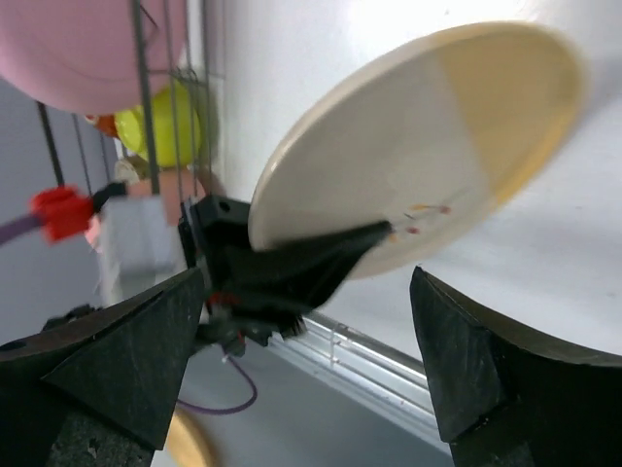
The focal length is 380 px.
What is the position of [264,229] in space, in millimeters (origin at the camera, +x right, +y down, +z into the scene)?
(-31, -1, 220)

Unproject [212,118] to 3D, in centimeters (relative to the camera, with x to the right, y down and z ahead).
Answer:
(-13.1, -14.0, 46.9)

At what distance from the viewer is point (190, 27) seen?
0.440m

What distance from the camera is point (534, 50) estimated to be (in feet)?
0.582

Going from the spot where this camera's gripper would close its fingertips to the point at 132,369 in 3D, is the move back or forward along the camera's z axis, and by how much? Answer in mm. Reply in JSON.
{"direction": "back", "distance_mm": 55}

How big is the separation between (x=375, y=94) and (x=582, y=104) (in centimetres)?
16.6

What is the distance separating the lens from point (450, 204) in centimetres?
27.2

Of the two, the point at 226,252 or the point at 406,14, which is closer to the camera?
the point at 226,252

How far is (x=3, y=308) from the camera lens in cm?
61.6

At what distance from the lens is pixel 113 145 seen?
2.125ft

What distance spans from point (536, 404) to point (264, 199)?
0.534 feet

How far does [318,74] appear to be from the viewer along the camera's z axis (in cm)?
35.9

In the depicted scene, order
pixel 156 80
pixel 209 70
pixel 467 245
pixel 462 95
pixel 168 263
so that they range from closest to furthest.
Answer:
1. pixel 168 263
2. pixel 462 95
3. pixel 467 245
4. pixel 156 80
5. pixel 209 70

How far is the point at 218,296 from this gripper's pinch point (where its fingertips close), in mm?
71

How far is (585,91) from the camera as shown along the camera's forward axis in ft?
0.797

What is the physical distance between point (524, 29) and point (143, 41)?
30.6 centimetres

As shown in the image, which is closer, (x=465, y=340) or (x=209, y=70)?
(x=465, y=340)

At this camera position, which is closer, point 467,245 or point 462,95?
point 462,95

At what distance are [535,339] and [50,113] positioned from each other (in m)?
0.726

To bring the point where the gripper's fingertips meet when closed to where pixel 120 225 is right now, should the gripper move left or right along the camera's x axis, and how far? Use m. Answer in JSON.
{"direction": "left", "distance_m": 0.077}

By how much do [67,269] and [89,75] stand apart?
464 millimetres

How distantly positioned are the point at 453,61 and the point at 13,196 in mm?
676

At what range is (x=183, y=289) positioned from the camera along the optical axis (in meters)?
0.128

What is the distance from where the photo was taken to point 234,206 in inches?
8.96

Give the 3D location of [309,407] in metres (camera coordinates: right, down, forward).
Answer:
(-0.013, 0.253, 0.548)

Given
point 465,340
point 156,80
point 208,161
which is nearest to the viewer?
point 465,340

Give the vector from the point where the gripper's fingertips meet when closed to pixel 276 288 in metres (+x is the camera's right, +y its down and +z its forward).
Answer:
(-0.020, 0.016, 0.084)
